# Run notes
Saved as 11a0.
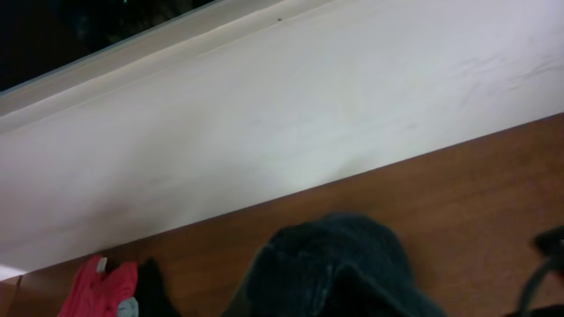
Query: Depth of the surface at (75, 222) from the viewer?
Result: 57.5 cm
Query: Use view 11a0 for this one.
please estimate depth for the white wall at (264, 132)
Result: 46.2 cm
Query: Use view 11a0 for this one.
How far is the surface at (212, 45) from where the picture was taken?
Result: 33.8 cm
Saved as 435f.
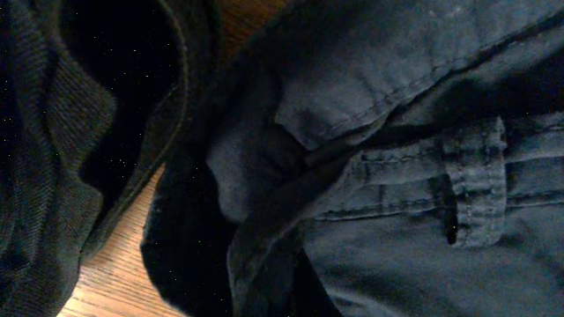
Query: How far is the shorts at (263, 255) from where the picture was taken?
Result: 7.6 cm
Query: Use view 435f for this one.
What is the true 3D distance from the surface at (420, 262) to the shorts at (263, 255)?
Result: 5.8 cm
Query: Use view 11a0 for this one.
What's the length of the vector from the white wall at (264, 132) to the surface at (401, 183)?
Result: 29.1 cm
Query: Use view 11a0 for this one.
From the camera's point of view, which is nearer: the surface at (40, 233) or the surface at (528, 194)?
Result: the surface at (528, 194)
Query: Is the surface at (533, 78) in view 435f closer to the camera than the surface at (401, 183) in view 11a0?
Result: yes
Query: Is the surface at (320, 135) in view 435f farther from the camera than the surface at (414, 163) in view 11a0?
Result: no
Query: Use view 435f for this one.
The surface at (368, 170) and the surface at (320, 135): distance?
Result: 1.8 cm
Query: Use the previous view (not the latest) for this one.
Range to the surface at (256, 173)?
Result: 54.2 cm
